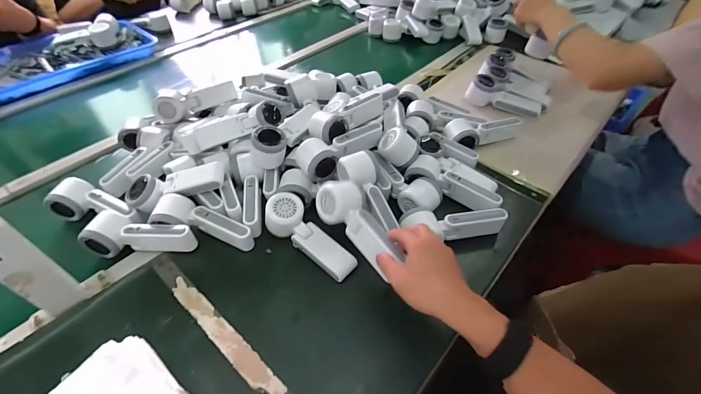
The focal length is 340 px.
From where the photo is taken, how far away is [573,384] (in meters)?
0.33

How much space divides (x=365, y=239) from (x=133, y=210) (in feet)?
1.26

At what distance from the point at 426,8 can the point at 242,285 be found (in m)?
0.95

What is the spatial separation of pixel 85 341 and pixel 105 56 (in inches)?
34.23

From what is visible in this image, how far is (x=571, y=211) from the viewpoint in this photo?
90.7cm

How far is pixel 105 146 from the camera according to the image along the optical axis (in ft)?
2.39

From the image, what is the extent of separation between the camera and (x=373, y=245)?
1.484 ft

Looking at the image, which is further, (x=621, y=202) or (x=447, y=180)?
(x=621, y=202)

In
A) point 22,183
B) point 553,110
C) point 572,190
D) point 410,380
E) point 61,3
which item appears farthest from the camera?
point 61,3

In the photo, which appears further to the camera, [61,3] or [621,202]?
[61,3]

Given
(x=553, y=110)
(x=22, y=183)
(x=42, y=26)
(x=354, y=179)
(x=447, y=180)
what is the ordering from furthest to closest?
(x=42, y=26)
(x=553, y=110)
(x=22, y=183)
(x=447, y=180)
(x=354, y=179)

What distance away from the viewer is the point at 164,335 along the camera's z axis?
444 millimetres

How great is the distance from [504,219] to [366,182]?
8.62 inches

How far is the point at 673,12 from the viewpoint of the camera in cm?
119.7

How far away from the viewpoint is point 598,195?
0.80m

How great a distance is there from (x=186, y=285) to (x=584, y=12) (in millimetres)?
1331

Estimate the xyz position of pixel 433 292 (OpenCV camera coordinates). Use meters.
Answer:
(0.093, 0.107, 0.382)

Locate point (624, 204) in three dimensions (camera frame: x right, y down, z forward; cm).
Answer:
(58.6, 1.6, 73.1)

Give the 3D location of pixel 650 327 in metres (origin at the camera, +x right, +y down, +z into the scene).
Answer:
(0.621, 0.271, 0.709)

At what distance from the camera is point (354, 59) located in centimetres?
119.0

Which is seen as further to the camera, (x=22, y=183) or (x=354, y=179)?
(x=22, y=183)

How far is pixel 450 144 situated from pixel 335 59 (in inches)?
28.45

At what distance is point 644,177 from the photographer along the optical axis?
2.403ft
